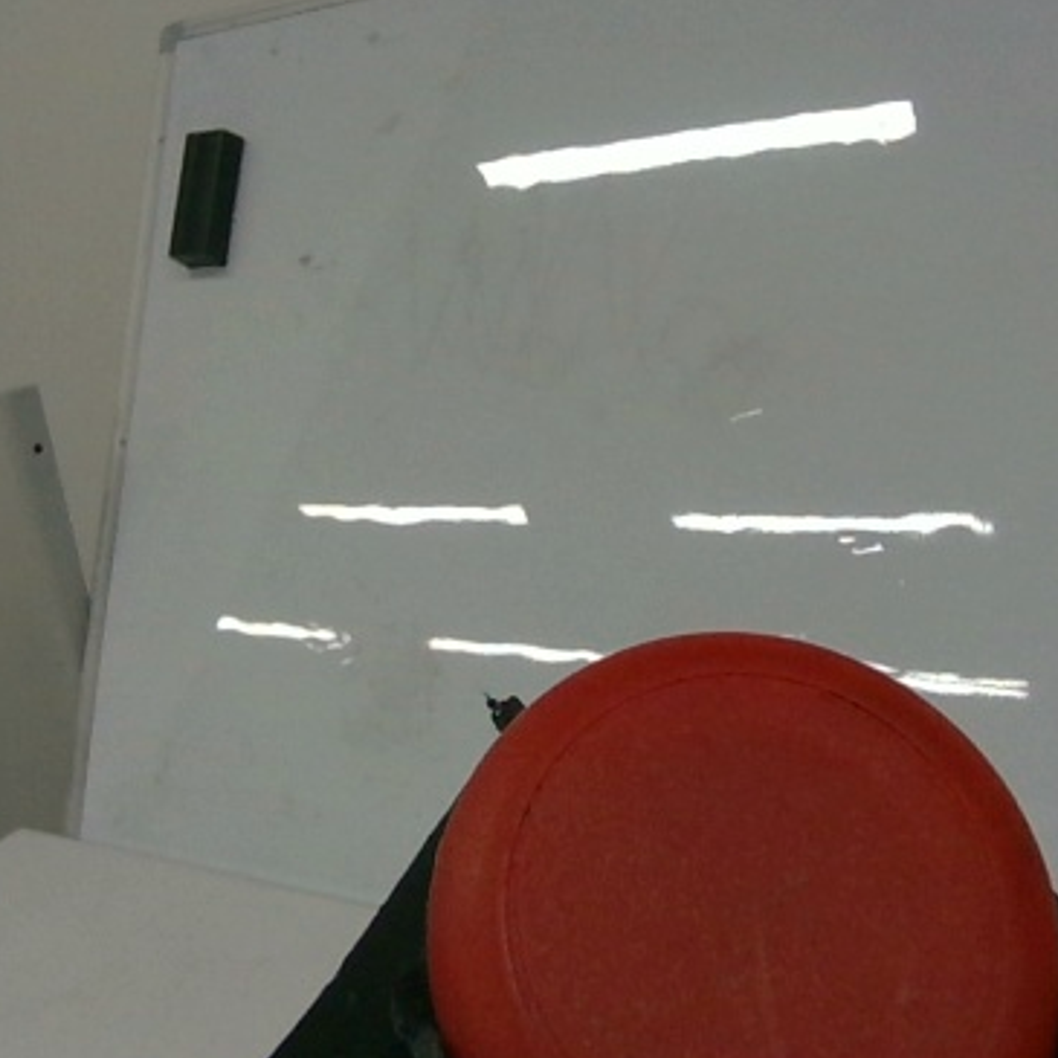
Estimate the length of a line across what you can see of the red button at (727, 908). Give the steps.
True span ≈ 3.7 cm
Endpoints: (430, 908), (1053, 908)
Apparent span = 1053 - 430 = 623 px
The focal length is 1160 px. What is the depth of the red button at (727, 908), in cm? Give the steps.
Distance = focal length × true span / apparent span = 1160 × 3.7 / 623 = 6.9 cm
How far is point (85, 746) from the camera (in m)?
1.07
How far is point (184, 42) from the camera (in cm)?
111.6
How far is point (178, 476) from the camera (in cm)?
106.0
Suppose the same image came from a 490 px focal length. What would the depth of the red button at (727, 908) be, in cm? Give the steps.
Distance = focal length × true span / apparent span = 490 × 3.7 / 623 = 2.9 cm
